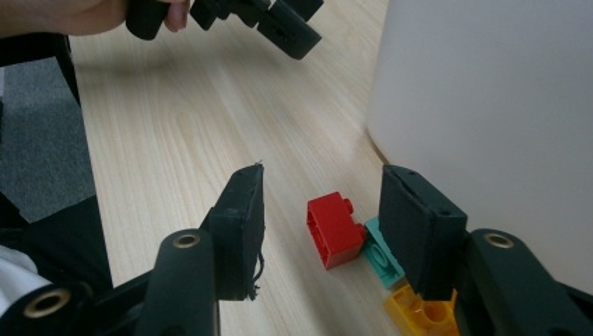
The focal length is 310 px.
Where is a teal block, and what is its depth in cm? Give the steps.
Location: (388, 269)
Edges: (365, 225), (394, 284)
Size in the image = √((394 - 365)² + (284 - 225)²) = 66 px
Actual size ≈ 3.4 cm
Depth = focal length · actual size / size in the image = 310 · 3.4 / 66 = 16.0 cm
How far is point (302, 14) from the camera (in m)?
0.252
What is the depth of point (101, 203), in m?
0.200
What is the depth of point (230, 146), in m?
0.225
